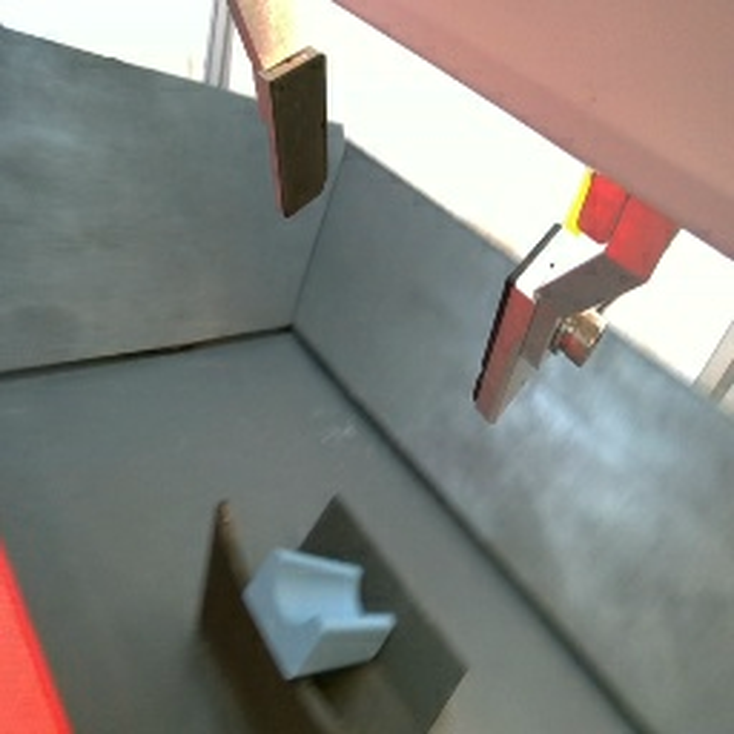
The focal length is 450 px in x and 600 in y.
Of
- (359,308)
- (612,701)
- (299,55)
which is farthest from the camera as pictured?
(359,308)

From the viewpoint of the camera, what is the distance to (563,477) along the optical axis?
1.266 ft

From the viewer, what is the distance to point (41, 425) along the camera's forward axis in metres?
0.319

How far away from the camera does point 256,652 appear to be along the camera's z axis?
0.717 ft

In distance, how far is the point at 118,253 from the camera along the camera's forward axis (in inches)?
15.55

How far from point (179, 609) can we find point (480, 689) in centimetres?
19.8

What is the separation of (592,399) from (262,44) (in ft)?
1.244

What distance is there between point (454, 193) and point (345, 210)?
162 mm

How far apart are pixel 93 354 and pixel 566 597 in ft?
1.360

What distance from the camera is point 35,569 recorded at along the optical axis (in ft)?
0.829

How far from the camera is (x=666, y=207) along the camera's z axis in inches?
2.39

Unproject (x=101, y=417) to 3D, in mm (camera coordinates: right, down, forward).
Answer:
(-198, 27, 344)

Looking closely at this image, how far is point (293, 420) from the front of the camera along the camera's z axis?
16.66 inches

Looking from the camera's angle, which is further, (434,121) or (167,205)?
(434,121)

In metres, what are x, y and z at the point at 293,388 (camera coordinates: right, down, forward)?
(-0.065, 0.014, 0.456)

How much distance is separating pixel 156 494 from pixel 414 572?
19.5 centimetres

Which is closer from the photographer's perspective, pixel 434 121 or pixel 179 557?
pixel 179 557

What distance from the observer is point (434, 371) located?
45.3 centimetres

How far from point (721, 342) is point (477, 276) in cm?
23.3

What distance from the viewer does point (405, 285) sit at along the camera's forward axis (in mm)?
502

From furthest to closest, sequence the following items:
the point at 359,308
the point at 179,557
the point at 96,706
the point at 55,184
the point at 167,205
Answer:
1. the point at 359,308
2. the point at 167,205
3. the point at 55,184
4. the point at 179,557
5. the point at 96,706

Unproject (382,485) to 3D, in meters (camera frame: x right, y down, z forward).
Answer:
(0.022, 0.078, 0.403)

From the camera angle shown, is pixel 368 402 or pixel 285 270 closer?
pixel 368 402
